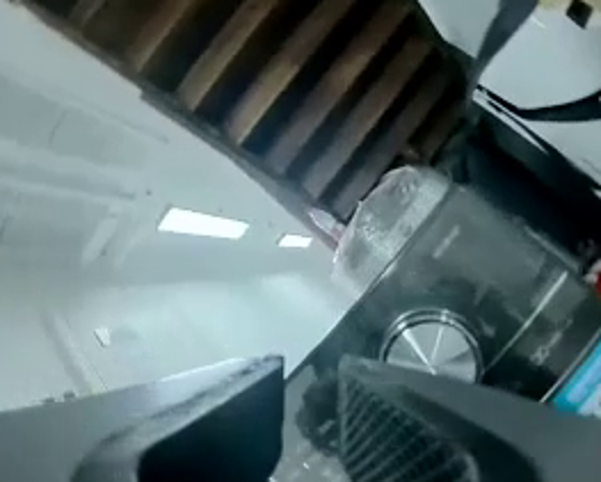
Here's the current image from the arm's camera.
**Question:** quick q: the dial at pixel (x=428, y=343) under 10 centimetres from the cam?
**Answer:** No

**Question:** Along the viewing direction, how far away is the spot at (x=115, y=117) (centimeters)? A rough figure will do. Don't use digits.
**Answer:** One hundred fifty-eight centimetres

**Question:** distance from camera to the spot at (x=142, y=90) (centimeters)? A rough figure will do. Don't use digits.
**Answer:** One hundred twenty-five centimetres

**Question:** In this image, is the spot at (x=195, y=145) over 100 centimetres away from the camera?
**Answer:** Yes

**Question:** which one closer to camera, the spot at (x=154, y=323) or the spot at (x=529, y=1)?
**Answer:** The spot at (x=529, y=1)

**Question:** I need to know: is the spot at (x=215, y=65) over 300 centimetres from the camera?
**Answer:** No

